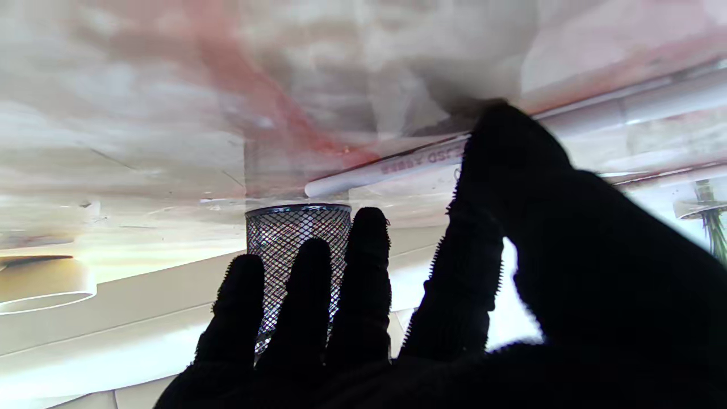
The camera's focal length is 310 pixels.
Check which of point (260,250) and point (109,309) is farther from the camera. Point (109,309) sits farther back.
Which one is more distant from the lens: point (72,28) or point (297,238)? Probably point (297,238).
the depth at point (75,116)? Somewhere near 6.8 cm.
